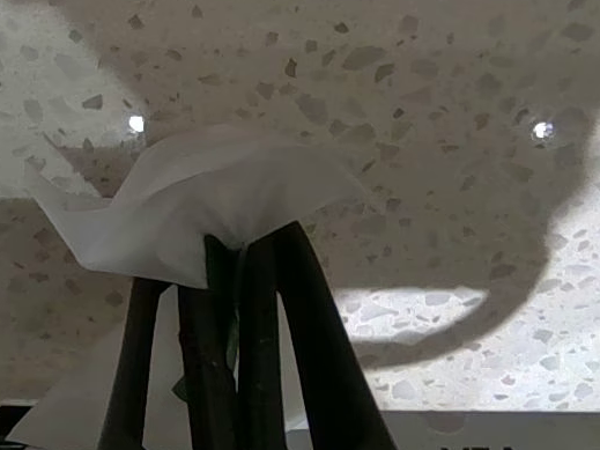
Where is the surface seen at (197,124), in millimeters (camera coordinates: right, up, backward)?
(-16, 16, -119)

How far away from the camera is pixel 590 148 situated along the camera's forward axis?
0.133 meters

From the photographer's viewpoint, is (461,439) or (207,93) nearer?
(207,93)

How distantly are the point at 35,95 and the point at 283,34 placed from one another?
3.8 cm

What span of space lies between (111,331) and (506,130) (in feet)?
0.268

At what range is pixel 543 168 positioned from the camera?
0.441 ft

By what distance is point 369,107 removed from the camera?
4.77 inches

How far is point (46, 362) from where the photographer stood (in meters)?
0.154

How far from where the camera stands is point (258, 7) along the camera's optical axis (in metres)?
0.107

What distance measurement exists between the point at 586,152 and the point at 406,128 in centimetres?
3.1

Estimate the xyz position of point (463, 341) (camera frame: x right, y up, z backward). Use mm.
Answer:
(33, -24, -164)

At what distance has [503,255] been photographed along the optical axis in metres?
0.148

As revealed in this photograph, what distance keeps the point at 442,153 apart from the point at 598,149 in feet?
0.082

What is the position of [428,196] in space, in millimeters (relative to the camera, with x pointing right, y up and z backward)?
(21, 5, -135)

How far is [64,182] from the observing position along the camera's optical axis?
0.403 feet

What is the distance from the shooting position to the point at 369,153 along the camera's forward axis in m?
0.127

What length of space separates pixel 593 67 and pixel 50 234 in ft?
0.296

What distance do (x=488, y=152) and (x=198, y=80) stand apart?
0.049m

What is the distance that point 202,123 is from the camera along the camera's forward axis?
0.390 ft
